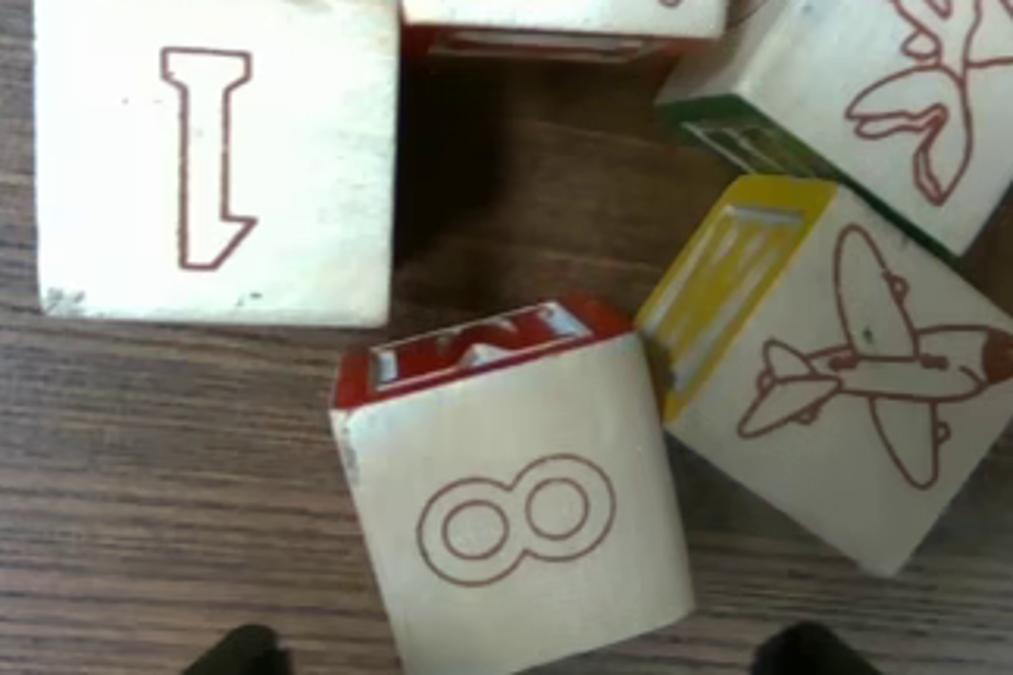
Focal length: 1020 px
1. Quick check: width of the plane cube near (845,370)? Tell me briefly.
Around 4.0 cm, I'd say.
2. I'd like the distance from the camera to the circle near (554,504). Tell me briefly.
About 9.8 cm.
